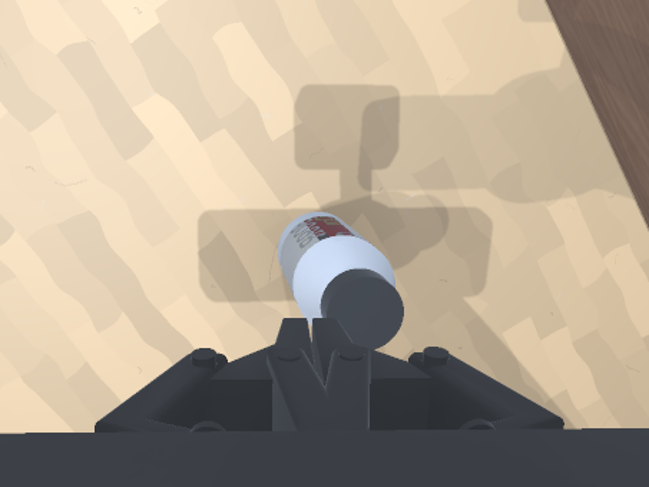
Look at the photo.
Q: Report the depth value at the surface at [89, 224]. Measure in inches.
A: Depth: 12.0 in.
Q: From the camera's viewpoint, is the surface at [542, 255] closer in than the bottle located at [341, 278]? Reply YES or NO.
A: NO
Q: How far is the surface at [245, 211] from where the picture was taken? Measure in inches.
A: Close to 12.6 in.
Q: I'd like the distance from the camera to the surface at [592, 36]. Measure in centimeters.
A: Depth: 132.9 cm.
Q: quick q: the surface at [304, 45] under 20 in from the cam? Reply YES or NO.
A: YES
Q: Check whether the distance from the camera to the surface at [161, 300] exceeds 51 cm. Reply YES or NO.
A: NO
